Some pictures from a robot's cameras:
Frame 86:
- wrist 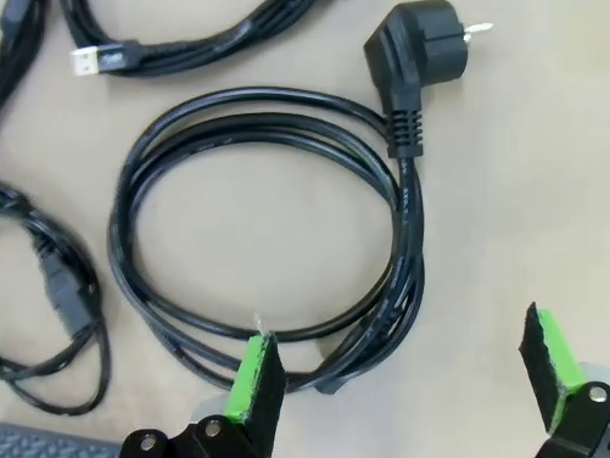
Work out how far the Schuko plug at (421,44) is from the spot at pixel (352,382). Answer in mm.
175
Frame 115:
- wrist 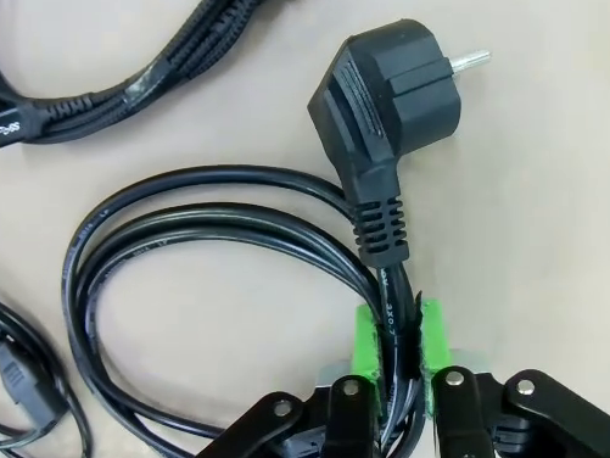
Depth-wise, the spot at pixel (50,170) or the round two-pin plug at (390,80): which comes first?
round two-pin plug at (390,80)
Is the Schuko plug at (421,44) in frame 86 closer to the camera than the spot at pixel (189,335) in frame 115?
Yes
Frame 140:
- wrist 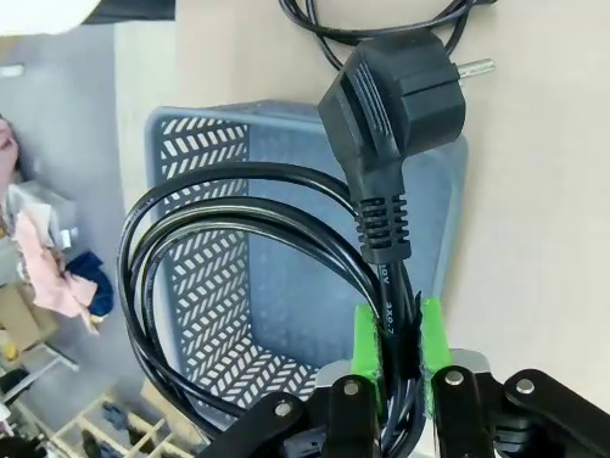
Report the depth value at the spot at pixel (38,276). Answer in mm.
2040
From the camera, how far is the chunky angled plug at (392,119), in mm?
117
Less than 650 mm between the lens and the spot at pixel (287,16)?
Yes
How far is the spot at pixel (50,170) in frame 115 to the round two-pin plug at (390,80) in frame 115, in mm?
145
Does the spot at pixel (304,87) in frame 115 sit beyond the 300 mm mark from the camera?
No
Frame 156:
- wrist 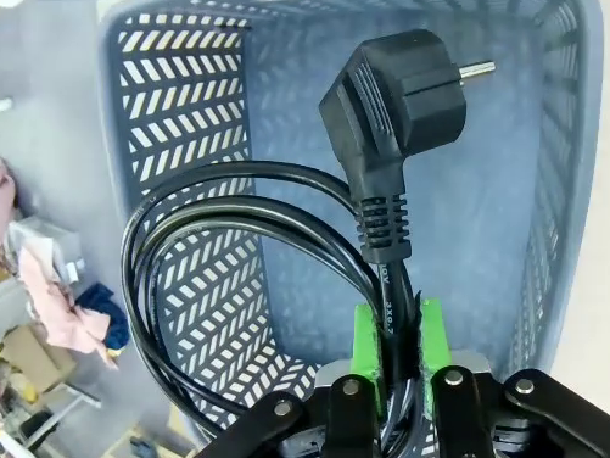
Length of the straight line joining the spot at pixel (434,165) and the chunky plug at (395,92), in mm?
165
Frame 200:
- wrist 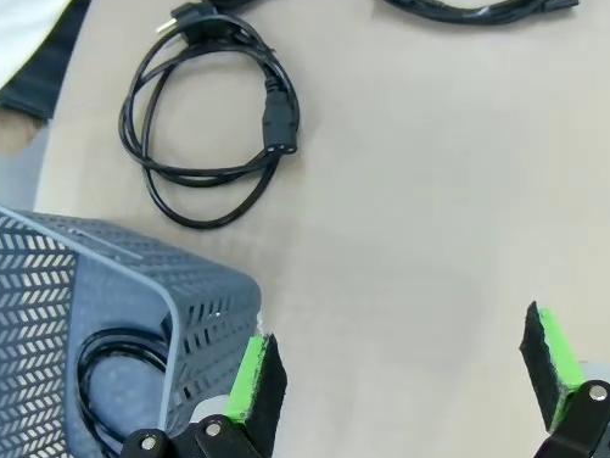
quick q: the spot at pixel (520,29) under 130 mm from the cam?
No
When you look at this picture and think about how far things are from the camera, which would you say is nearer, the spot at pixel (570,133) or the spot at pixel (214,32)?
spot at pixel (570,133)
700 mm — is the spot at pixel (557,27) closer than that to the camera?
Yes
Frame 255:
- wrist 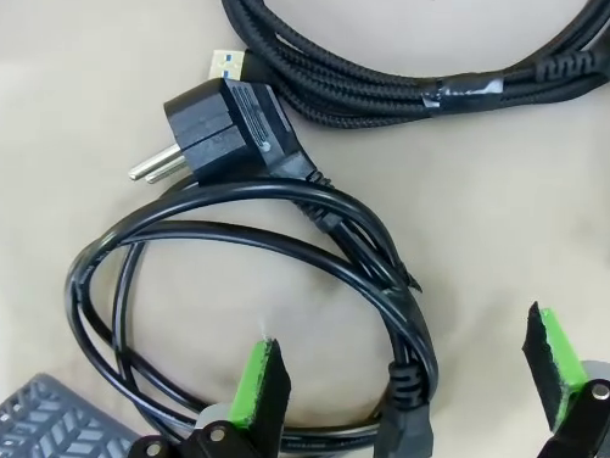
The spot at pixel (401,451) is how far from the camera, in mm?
149
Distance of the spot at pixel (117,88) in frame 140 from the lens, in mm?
1661
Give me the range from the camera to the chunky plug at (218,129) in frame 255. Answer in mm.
132
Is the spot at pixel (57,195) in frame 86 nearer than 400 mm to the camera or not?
Yes
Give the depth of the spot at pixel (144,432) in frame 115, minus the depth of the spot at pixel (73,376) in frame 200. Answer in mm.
-213
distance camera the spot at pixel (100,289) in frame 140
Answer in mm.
2137
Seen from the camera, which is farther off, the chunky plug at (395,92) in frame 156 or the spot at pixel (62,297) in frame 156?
spot at pixel (62,297) in frame 156
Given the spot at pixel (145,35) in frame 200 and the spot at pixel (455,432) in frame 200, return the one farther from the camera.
spot at pixel (145,35) in frame 200
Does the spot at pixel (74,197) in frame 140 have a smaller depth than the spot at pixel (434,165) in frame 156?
No
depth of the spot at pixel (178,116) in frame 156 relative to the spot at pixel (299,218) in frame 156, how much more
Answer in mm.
103
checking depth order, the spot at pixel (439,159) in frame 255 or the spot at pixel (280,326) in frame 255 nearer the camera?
spot at pixel (439,159) in frame 255
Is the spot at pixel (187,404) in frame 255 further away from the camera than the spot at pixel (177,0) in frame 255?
Yes
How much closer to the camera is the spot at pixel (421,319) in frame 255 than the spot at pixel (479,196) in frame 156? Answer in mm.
113
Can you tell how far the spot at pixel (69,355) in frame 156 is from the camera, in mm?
2562
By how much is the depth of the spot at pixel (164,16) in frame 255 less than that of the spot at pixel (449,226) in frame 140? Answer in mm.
77
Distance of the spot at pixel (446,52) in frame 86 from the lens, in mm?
159
